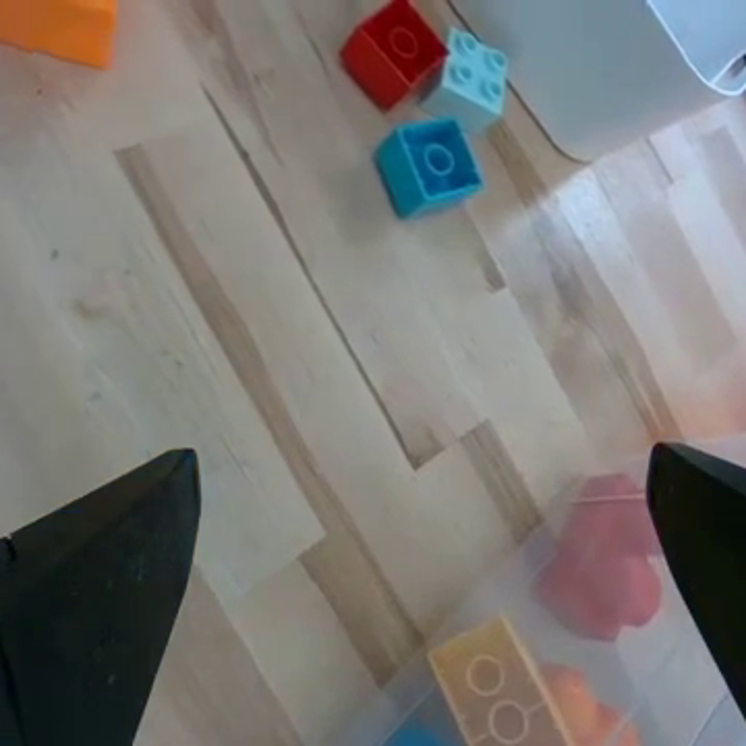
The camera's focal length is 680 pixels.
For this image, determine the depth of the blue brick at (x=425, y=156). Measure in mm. The distance between the lens and the blue brick at (x=425, y=156) is 270 millimeters.
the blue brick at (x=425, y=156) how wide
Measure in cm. Measured across, the blue brick at (x=425, y=156) comes to 4 centimeters.
